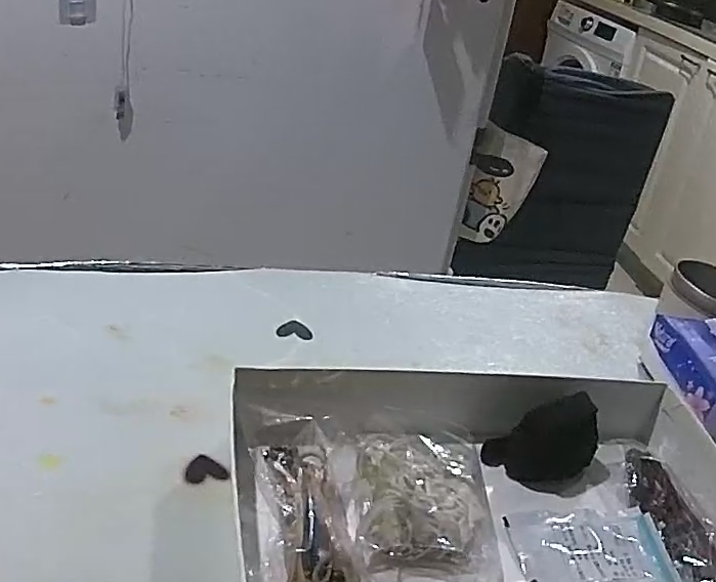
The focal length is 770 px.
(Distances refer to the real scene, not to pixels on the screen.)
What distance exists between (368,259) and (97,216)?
0.483 metres

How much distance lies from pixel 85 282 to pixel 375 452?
0.300 meters

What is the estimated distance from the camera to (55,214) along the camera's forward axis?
1210 millimetres

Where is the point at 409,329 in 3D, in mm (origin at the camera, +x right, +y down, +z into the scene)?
(41, 31, 620)

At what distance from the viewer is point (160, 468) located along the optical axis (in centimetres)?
43.7

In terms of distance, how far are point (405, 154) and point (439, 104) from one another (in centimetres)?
10.7

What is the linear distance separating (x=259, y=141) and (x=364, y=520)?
0.919m

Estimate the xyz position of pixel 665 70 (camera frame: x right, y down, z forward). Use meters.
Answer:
(1.046, -0.798, 2.413)

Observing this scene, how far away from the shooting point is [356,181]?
1.306 m

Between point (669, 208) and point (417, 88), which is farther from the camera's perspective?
point (669, 208)

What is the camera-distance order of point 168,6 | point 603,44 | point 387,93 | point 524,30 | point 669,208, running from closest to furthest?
point 168,6 < point 387,93 < point 669,208 < point 603,44 < point 524,30

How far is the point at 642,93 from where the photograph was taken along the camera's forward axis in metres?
1.388

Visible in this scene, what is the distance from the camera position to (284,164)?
1262 millimetres

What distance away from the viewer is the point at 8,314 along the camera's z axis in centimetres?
55.2

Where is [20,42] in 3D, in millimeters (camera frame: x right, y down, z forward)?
(-507, -408, 1064)

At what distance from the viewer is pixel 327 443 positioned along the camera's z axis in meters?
0.475

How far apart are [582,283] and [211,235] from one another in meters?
0.789

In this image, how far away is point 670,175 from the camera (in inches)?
95.32

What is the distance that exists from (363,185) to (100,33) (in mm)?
508

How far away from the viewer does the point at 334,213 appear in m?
1.325

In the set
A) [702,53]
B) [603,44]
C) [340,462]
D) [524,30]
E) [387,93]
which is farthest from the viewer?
[524,30]

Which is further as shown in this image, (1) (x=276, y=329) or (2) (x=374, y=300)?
(2) (x=374, y=300)

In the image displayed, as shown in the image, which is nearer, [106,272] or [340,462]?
[340,462]
